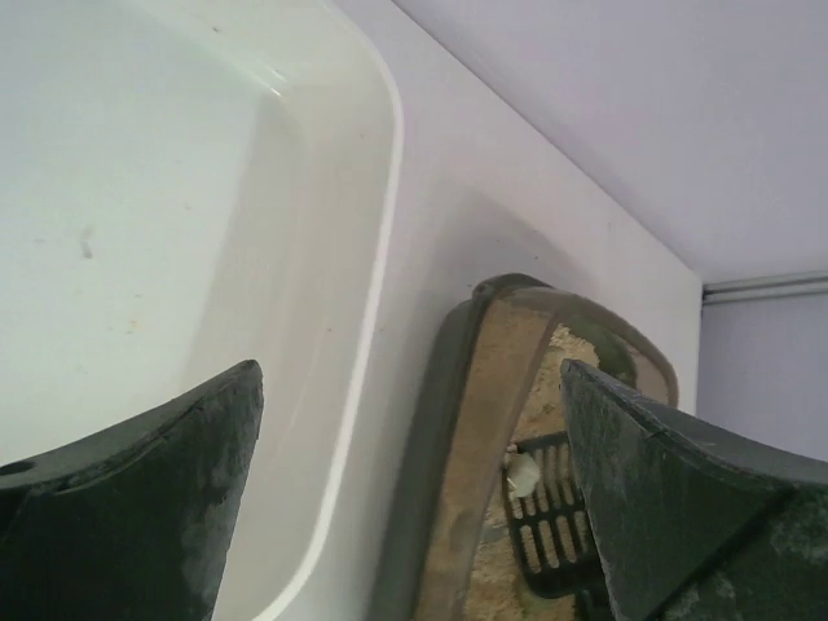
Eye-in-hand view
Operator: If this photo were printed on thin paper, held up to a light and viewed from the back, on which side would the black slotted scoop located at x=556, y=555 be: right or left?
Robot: Left
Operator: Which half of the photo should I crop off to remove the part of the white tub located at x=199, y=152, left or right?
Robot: Left
